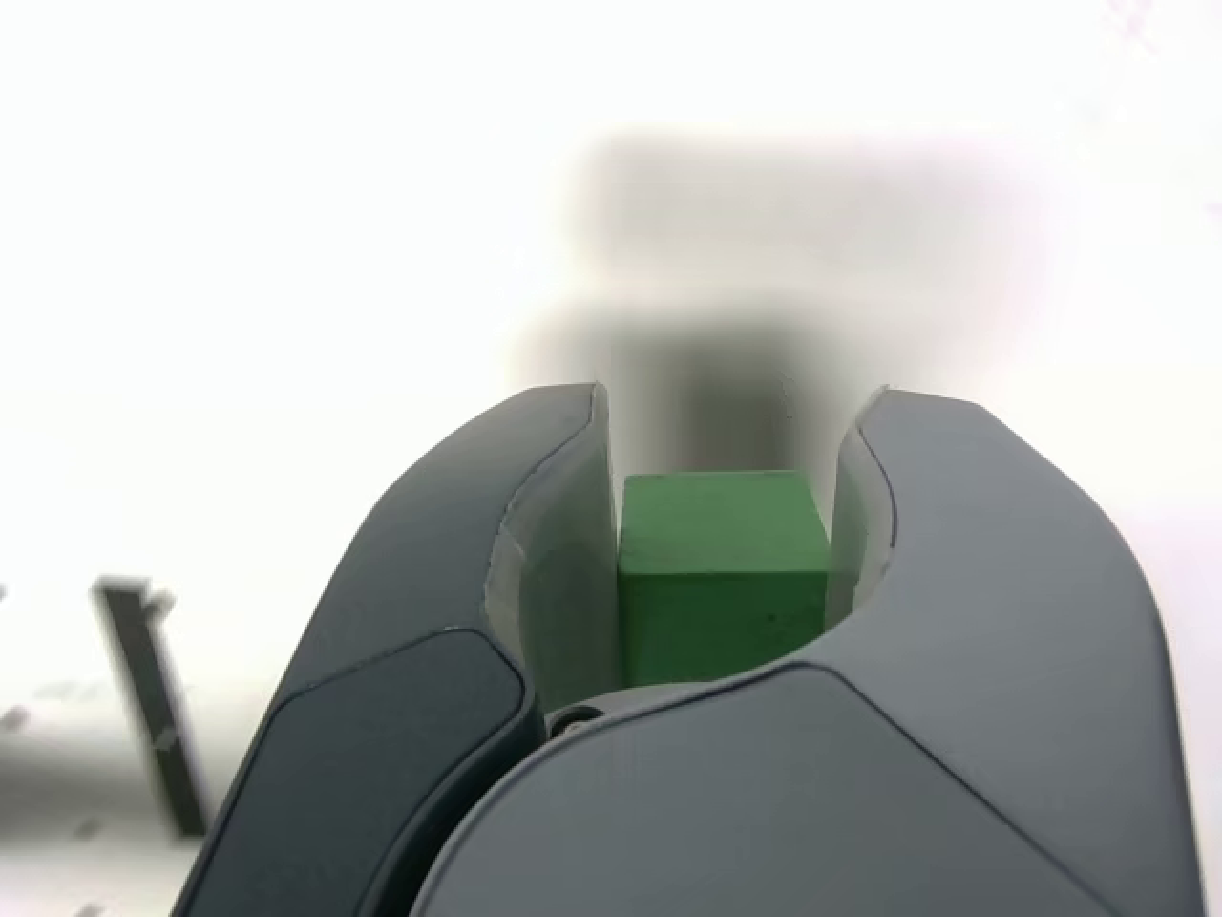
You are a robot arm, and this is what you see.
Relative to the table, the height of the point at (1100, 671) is 171 mm.
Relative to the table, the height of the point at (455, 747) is 172 mm.
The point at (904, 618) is 165 mm above the table.
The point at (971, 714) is 175 mm above the table.
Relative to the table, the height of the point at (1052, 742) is 178 mm.
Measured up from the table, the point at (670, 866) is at 186 mm.
